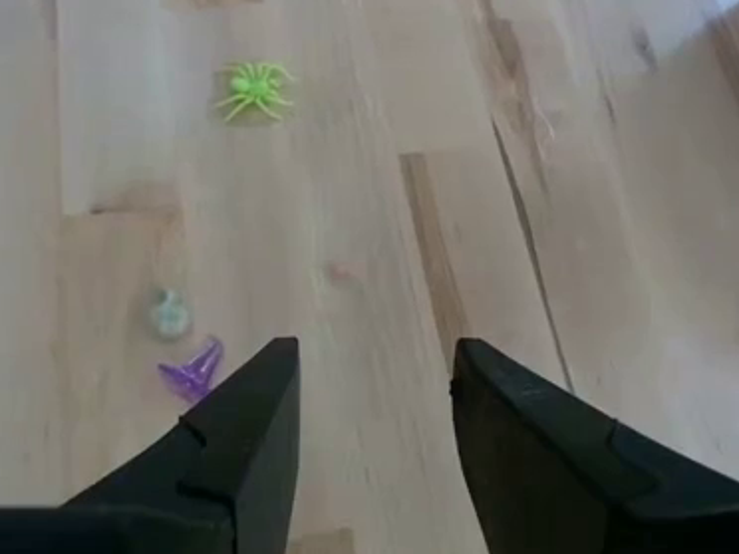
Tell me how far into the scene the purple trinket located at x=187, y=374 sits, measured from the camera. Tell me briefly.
It's roughly 21.8 cm from the lens.
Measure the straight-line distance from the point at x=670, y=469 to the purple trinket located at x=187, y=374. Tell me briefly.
Close to 17.8 cm.
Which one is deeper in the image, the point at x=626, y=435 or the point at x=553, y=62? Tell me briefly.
The point at x=553, y=62 is the farther one.
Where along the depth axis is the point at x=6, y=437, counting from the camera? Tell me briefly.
Close to 20.2 cm.
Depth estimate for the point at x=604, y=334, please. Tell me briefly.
Estimated at 25.0 cm.
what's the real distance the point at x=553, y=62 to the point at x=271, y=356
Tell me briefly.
Around 24.1 cm.
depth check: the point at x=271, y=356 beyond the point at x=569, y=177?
no
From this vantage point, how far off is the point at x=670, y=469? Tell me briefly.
Maybe 6.7 cm.
